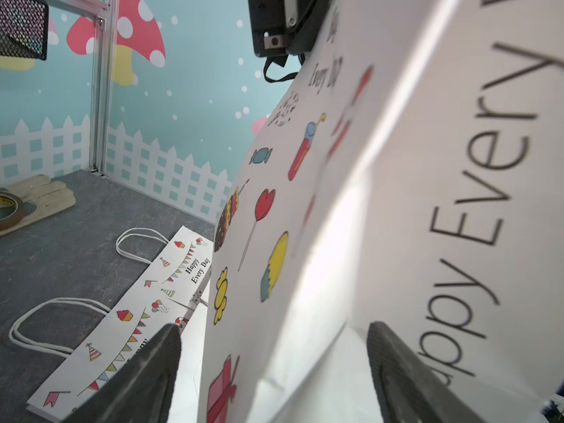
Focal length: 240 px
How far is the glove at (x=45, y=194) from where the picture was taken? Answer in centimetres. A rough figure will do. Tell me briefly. The distance between the lens and the glove at (x=45, y=194) is 56 centimetres.
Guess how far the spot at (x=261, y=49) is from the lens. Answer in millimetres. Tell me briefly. Measured from the camera, the spot at (x=261, y=49) is 207 millimetres away.
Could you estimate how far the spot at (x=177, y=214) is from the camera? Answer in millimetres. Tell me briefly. The spot at (x=177, y=214) sits 726 millimetres from the camera.
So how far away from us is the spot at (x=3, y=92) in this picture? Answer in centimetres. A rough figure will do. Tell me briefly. The distance from the camera to the spot at (x=3, y=92) is 46 centimetres.
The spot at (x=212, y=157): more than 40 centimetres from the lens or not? yes
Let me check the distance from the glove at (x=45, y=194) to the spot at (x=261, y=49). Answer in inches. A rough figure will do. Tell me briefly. Straight-line distance, the glove at (x=45, y=194) to the spot at (x=261, y=49): 27 inches.
